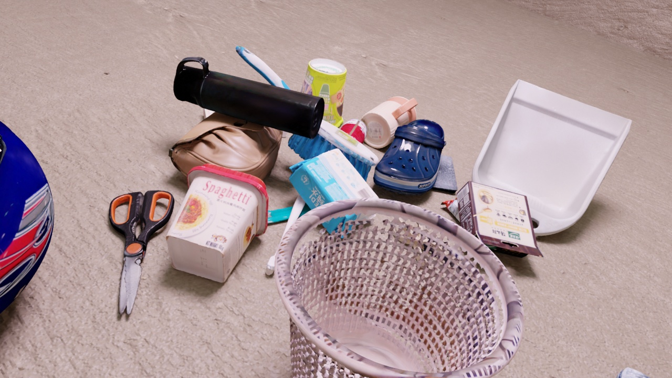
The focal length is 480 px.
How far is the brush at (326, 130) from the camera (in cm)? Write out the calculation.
Edges: (236, 47), (376, 164)
True size across the line of sight ≈ 31.6 cm
Size in the image = √((376 − 236)² + (164 − 47)²) = 182 px
Depth = focal length × true size ÷ size in the image = 480 × 31.6 ÷ 182 = 83.3 cm
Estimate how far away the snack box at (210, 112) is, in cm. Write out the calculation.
Edges: (203, 111), (275, 129)
True size across the line of sight ≈ 14.9 cm
Size in the image = √((275 − 203)² + (129 − 111)²) = 74 px
Depth = focal length × true size ÷ size in the image = 480 × 14.9 ÷ 74 = 96.6 cm
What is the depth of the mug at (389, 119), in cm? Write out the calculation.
Edges: (365, 138), (417, 102)
True size across the line of sight ≈ 13.1 cm
Size in the image = √((417 − 365)² + (138 − 102)²) = 63 px
Depth = focal length × true size ÷ size in the image = 480 × 13.1 ÷ 63 = 99.8 cm
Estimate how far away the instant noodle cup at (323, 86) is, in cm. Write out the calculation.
Edges: (328, 59), (324, 120)
True size across the line of sight ≈ 13.1 cm
Size in the image = √((328 − 324)² + (120 − 59)²) = 61 px
Depth = focal length × true size ÷ size in the image = 480 × 13.1 ÷ 61 = 103.1 cm
